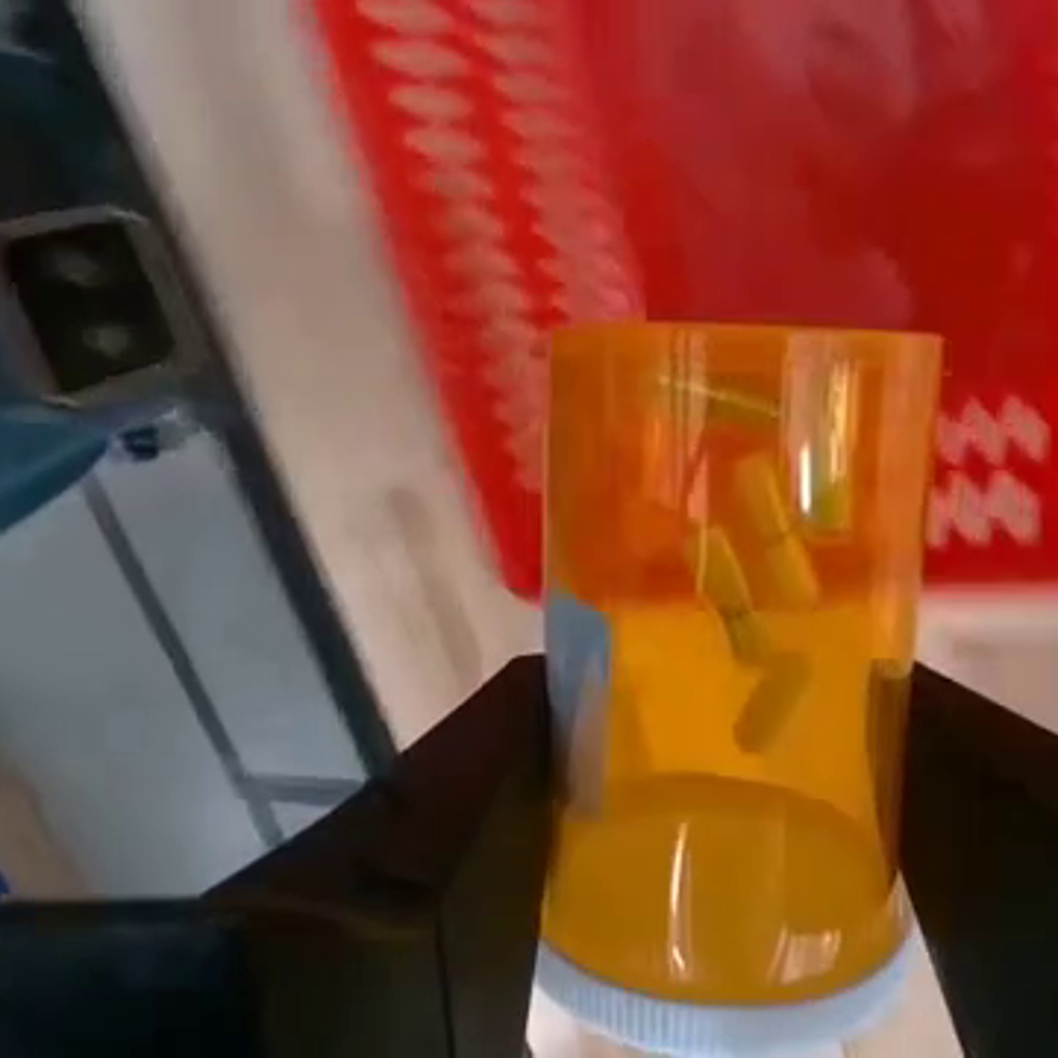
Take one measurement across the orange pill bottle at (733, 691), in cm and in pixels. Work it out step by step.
Real size ≈ 3.3 cm
Endpoints: (551, 683), (906, 699)
Size in pixels = √((906 − 551)² + (699 − 683)²) = 355 px
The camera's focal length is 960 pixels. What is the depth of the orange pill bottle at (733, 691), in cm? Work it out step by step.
Depth = focal length × real size / size in pixels = 960 × 3.3 / 355 = 8.9 cm
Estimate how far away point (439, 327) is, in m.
0.168
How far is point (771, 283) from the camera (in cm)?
19.5
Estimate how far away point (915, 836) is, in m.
0.091
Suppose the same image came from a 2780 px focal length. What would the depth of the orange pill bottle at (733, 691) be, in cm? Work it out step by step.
Depth = focal length × real size / size in pixels = 2780 × 3.3 / 355 = 25.8 cm
